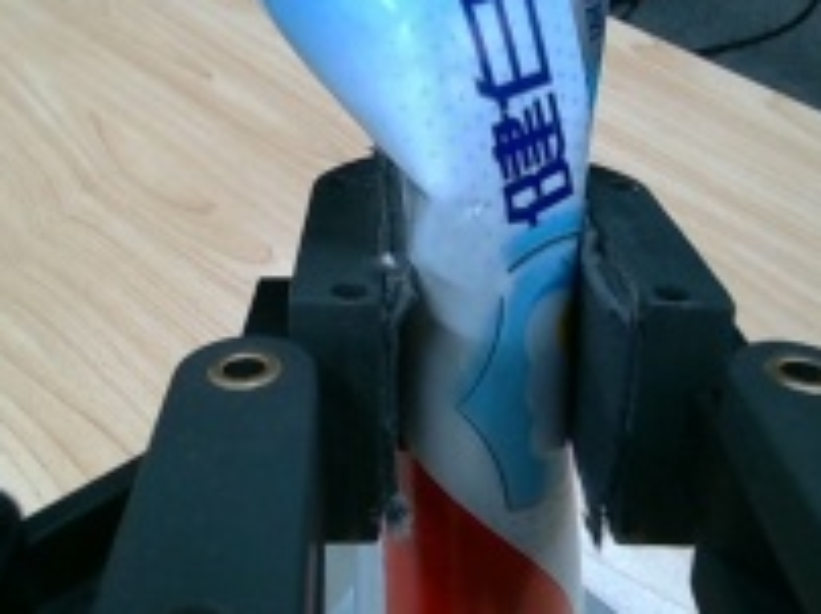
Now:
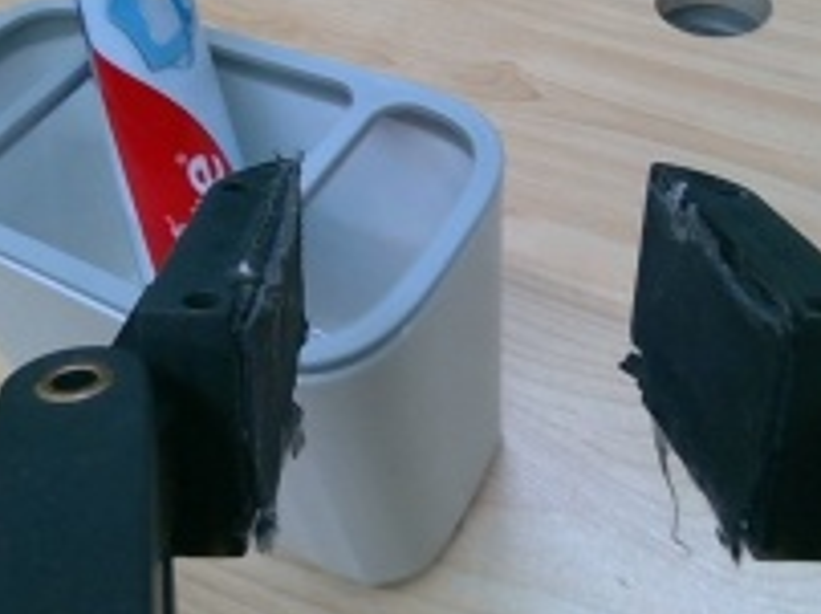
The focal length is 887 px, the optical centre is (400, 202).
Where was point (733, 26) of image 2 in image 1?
out of view
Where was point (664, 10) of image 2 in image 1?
out of view
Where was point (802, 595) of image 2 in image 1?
out of view
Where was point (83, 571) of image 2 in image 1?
on the gripper
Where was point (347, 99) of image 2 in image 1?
out of view
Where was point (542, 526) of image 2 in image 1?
out of view
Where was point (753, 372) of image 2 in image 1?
on the gripper
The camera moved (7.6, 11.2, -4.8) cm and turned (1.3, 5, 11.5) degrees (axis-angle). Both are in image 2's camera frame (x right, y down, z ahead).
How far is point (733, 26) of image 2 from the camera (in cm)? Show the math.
Same point in image 1: out of view, so can't triangulate
Depth by eye: about 39.3 cm
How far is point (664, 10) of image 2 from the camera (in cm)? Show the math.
Same point in image 1: out of view, so can't triangulate
Depth by eye: about 40.6 cm
